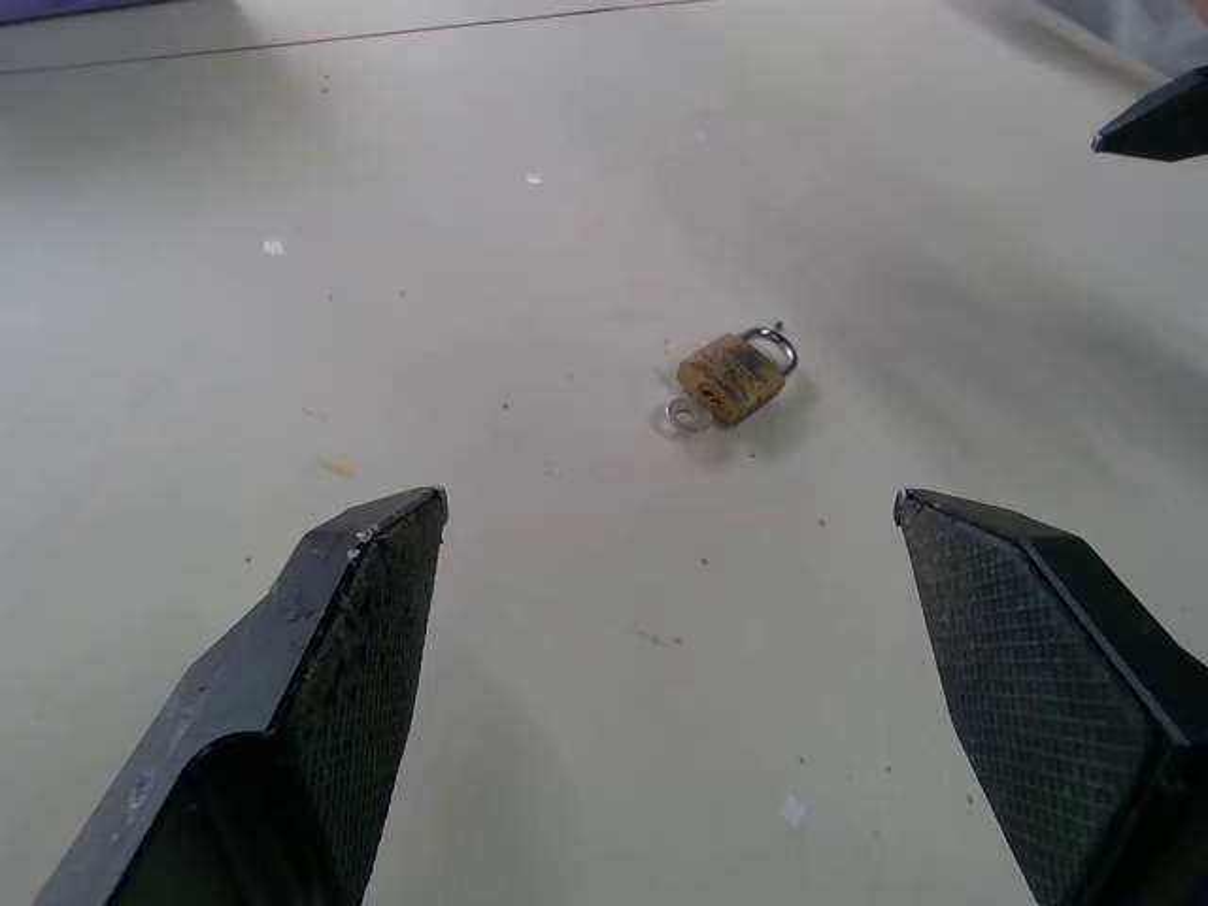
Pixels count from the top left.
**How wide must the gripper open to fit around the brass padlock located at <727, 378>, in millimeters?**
roughly 23 millimeters

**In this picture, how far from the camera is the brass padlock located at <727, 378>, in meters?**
roughly 0.207 meters

